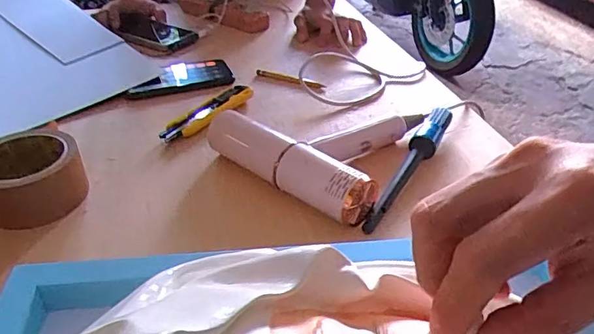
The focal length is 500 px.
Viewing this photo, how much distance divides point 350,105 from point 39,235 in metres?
0.386

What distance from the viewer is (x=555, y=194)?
0.571 feet

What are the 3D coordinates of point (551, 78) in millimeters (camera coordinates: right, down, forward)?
(1218, -423, 2374)

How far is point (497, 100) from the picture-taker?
2.221m

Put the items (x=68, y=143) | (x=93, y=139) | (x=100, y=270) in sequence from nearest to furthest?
(x=100, y=270) → (x=68, y=143) → (x=93, y=139)

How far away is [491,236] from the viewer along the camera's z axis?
17.9 cm

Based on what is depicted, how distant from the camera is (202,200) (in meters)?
0.492

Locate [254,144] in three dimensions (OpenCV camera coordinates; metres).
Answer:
(-0.043, -0.023, 0.508)

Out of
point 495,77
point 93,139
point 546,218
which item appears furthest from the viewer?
point 495,77

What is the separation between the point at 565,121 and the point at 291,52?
171.5 centimetres

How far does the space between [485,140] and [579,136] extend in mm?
1640

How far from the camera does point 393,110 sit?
641 mm

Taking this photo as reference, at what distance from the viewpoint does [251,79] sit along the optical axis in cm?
71.0

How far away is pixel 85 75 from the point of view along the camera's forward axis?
0.727 meters

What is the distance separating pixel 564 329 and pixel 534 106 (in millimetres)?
2201

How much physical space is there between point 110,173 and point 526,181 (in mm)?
441

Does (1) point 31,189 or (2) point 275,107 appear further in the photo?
(2) point 275,107

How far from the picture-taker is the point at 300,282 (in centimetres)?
21.8

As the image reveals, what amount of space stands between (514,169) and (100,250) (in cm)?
39.1

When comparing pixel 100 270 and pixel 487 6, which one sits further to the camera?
pixel 487 6

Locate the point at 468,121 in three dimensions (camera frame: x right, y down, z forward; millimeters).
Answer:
(215, -58, 623)

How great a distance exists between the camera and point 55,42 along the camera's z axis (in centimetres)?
74.3

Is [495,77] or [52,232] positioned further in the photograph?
[495,77]
